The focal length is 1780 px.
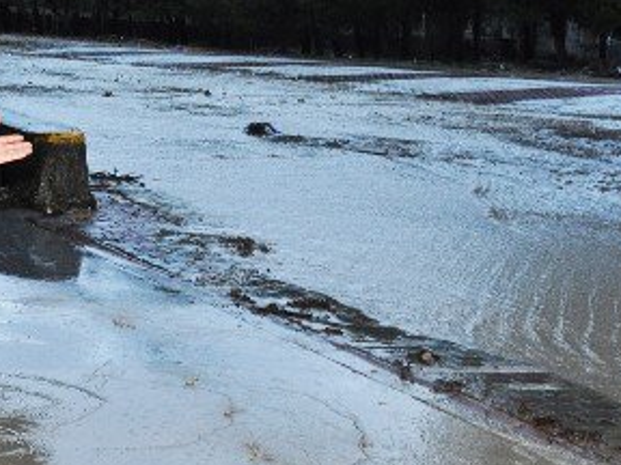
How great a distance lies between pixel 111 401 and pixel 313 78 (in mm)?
36089

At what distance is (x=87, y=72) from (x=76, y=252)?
34.0 m

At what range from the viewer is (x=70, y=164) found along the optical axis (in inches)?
600

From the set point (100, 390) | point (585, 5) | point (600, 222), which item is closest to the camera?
point (100, 390)

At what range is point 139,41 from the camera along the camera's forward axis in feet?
261

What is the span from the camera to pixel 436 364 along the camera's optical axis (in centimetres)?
944

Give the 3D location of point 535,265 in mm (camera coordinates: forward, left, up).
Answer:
(13405, -1666, -250)

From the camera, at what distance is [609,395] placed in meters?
8.92

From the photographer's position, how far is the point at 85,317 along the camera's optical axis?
10130 mm

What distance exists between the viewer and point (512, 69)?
2146 inches

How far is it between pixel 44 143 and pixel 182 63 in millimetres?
37652

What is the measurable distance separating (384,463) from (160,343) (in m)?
2.47

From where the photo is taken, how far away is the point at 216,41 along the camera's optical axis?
3090 inches

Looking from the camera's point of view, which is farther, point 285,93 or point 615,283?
point 285,93

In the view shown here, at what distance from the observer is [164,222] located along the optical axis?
15.2 meters

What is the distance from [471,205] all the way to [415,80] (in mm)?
27254

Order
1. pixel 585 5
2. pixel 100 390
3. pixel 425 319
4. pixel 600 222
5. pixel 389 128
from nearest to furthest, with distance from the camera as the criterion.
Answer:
pixel 100 390 < pixel 425 319 < pixel 600 222 < pixel 389 128 < pixel 585 5

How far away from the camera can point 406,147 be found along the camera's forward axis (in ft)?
78.5

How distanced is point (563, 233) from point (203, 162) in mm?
6455

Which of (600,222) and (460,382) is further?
(600,222)

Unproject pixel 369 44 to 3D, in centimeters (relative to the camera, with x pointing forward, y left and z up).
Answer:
(7024, -230, 738)

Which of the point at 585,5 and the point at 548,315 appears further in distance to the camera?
the point at 585,5

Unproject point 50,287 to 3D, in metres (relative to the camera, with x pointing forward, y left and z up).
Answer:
(11.17, 1.64, -0.35)
